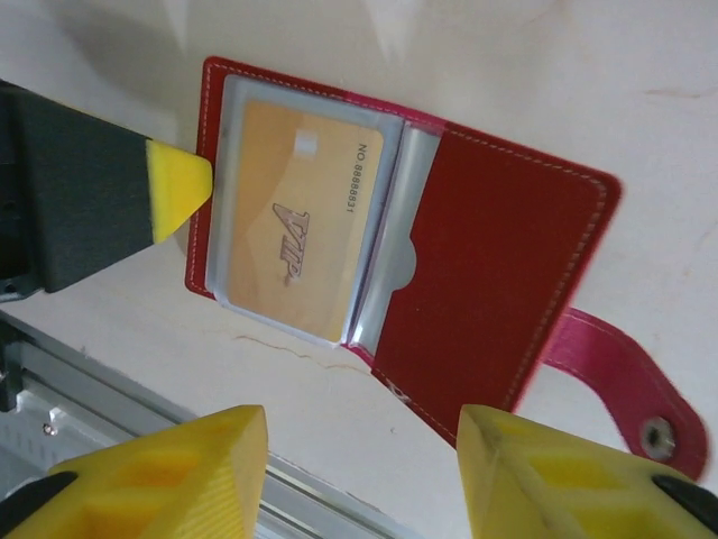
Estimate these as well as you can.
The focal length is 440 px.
Would you say the tan credit card at column 297, row 219 is less than 2 inches from the gripper's fingertips?
Options: Yes | No
Answer:
No
How far sideways must you move the gripper to be aligned with the red card holder at column 505, row 253?
Options: left: 2 inches | right: 2 inches
Answer:
right: 2 inches
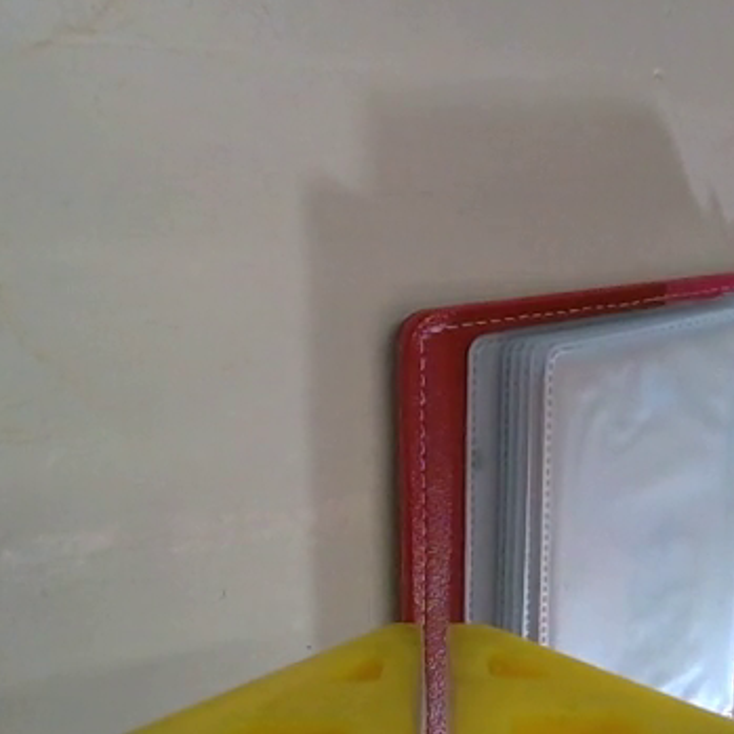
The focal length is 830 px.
Would you say the greyish pockets at column 653, row 486 is less than 1 inch from the gripper's fingertips?
Options: No | Yes
Answer:
No
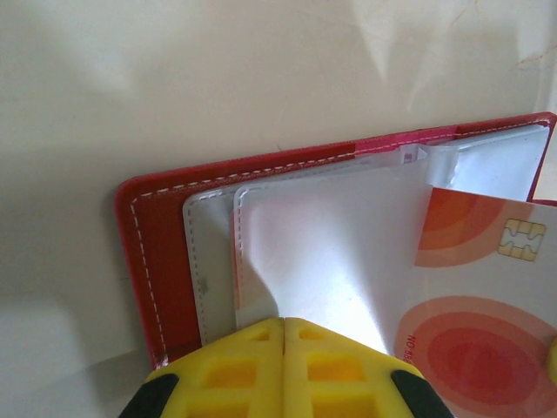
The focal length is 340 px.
Would you say the red card holder at column 165, row 261 is less than 4 inches from the gripper's fingertips?
Options: Yes | No
Answer:
Yes
